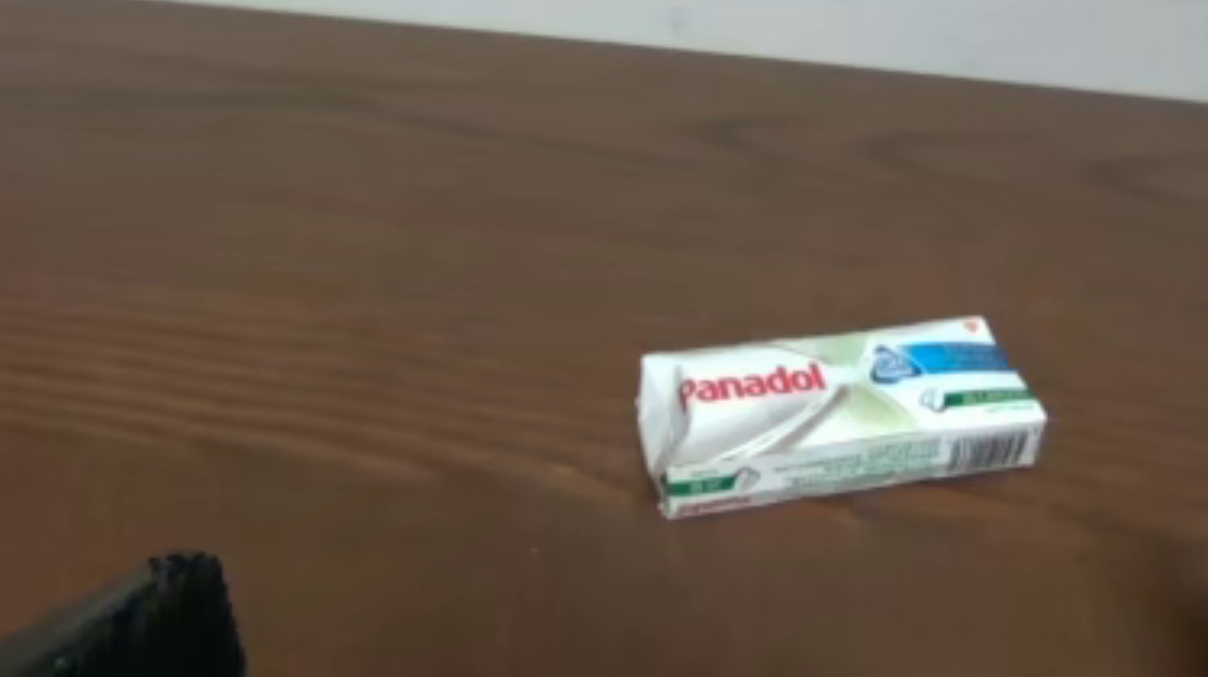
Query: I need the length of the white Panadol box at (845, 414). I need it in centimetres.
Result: Roughly 12.3 centimetres.
